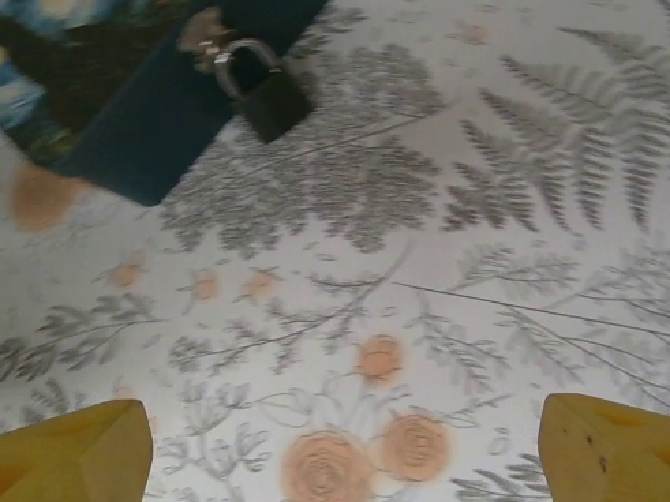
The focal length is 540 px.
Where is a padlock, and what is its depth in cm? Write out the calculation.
Pixel: (274, 105)
Edge pixels: (227, 43), (290, 128)
Size in pixels = √((290 − 227)² + (128 − 43)²) = 106 px
Physical size ≈ 5.0 cm
Depth = focal length × physical size ÷ size in pixels = 540 × 5.0 ÷ 106 = 25.5 cm
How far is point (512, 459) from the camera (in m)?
0.213
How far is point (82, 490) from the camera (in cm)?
7.1
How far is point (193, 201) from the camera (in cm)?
27.8
